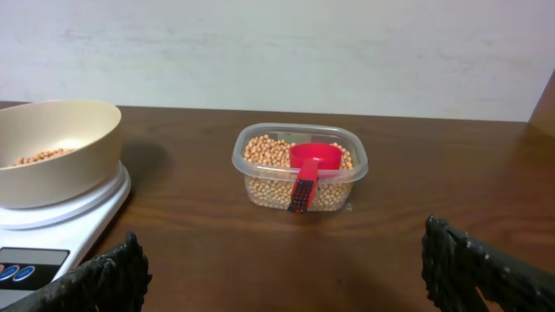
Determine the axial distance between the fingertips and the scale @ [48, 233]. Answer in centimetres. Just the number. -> 14.8
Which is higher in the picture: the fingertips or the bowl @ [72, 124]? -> the bowl @ [72, 124]
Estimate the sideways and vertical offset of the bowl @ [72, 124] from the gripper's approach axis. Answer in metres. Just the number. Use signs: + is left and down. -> 0.273, 0.047
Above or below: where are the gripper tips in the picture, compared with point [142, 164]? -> below
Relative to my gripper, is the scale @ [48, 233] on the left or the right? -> left
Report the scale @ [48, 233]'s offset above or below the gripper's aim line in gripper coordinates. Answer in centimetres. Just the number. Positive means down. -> 11.7
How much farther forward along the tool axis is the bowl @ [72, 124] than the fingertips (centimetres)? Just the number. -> 28.3
